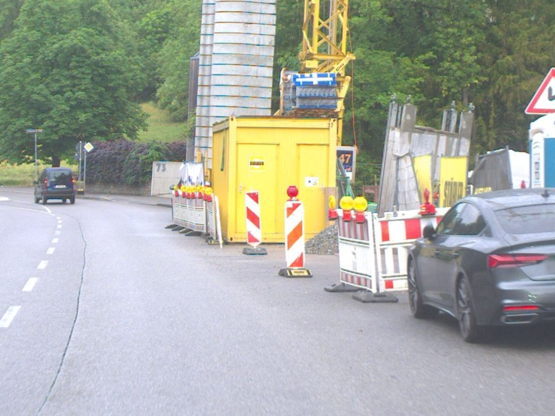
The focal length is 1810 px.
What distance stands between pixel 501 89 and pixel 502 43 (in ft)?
4.64

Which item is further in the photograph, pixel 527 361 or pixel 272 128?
pixel 272 128

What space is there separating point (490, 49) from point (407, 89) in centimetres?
354

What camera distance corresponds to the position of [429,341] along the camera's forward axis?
1715 centimetres

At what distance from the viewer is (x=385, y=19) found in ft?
178

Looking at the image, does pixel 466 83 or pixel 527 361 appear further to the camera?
pixel 466 83

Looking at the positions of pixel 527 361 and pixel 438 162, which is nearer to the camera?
pixel 527 361

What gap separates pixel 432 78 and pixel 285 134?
13762 millimetres

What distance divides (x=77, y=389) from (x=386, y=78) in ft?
138

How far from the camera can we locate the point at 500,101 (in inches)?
2216

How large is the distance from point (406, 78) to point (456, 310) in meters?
37.0

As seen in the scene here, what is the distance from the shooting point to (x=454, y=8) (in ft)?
182

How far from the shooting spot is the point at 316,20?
58011mm

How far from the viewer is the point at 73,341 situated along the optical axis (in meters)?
16.8

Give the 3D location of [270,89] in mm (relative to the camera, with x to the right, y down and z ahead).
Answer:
(-175, -3149, 48552)

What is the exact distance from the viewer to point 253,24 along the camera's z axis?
4845cm

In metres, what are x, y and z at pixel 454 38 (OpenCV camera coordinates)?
(5.36, -5.12, 55.30)

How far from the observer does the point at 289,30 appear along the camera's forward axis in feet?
160

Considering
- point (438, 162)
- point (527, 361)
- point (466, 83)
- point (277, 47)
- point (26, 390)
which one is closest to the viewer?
point (26, 390)

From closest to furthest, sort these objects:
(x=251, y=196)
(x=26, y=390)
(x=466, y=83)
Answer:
(x=26, y=390) < (x=251, y=196) < (x=466, y=83)

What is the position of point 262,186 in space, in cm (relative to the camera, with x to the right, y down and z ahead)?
(-34, -48, 4096)

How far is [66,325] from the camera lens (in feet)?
61.1

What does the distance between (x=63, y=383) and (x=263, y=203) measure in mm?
22892
